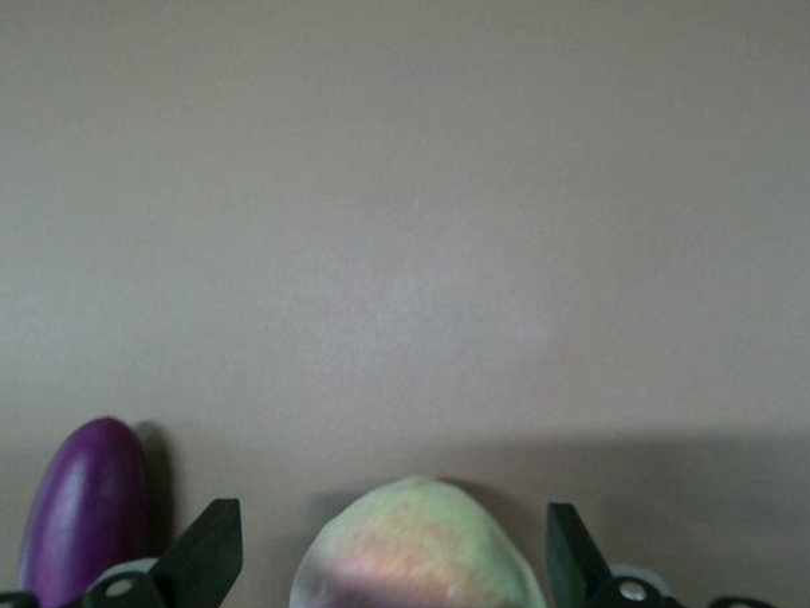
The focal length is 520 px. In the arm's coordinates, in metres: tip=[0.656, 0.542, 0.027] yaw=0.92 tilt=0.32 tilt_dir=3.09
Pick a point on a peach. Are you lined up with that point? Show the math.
Peach: at (424, 563)
Going straight down, the gripper lands at: (398, 513)
Gap right in the picture ~ 0.013 m
Gap up in the picture ~ -0.006 m
Picture right, in the arm's axes = (cos(yaw), sin(yaw)) = (cos(0.92), sin(0.92)) = (0.606, 0.796)
Picture up, in the arm's axes = (-sin(yaw), cos(yaw)) = (-0.796, 0.606)
Move = gap right * picture right + gap up * picture up = 0.013 * (0.606, 0.796) + (-0.006) * (-0.796, 0.606) = (0.013, 0.007) m
Goal = tip + move = (0.656, 0.542) + (0.013, 0.007) = (0.669, 0.549) m
Distance to move = sqrt(0.013**2 + 0.007**2) = 0.015 m
Lined up (within 0.02 m)? 0.015 < 0.02, so yes
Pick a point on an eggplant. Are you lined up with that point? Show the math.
Eggplant: at (83, 518)
Going straight down, the gripper lands at: (398, 513)
Gap right in the picture ~ -0.108 m
Gap up in the picture ~ -0.003 m
Picture right, in the arm's axes = (cos(yaw), sin(yaw)) = (cos(0.92), sin(0.92)) = (0.606, 0.796)
Picture up, in the arm's axes = (-sin(yaw), cos(yaw)) = (-0.796, 0.606)
Move = gap right * picture right + gap up * picture up = -0.108 * (0.606, 0.796) + (-0.003) * (-0.796, 0.606) = (-0.063, -0.088) m
Goal = tip + move = (0.656, 0.542) + (-0.063, -0.088) = (0.593, 0.454) m
Distance to move = sqrt((-0.063)**2 + (-0.088)**2) = 0.108 m
Lined up (within 0.02 m)? 0.108 >= 0.02, so no
